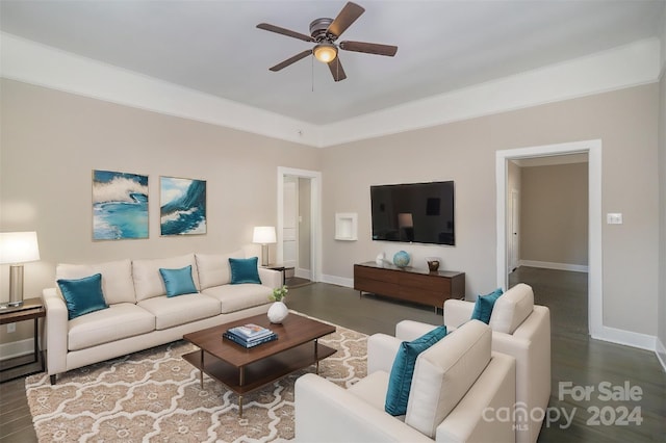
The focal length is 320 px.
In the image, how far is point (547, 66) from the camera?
157 inches

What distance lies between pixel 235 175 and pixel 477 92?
3847 mm

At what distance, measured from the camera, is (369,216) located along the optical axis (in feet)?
19.5

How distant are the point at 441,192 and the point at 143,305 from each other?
13.9 ft

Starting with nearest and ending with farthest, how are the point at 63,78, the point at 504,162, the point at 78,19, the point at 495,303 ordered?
the point at 495,303, the point at 78,19, the point at 63,78, the point at 504,162

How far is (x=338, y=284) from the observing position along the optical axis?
21.1 feet

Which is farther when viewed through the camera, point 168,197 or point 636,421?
point 168,197

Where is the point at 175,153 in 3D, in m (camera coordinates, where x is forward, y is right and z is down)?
(4.56, -2.22, -0.96)

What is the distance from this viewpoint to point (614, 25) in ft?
10.3

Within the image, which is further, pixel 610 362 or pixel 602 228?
pixel 602 228

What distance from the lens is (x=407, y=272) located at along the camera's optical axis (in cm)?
492

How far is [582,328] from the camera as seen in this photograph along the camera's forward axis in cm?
398

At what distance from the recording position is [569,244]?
8.23 metres

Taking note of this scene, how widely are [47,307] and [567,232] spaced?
1006 centimetres

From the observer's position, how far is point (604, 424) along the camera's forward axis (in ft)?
7.22

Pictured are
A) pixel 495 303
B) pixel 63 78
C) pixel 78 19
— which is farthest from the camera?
pixel 63 78

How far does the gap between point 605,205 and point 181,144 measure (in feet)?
17.8

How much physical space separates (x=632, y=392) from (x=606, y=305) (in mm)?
1391

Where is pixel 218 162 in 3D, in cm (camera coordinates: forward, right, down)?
(503, -179, -91)

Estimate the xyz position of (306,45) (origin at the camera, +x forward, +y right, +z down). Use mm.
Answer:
(3531, -289, -1923)

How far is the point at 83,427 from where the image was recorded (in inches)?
85.1

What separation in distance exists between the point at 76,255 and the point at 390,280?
13.6 feet

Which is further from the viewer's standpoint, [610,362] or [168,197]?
[168,197]
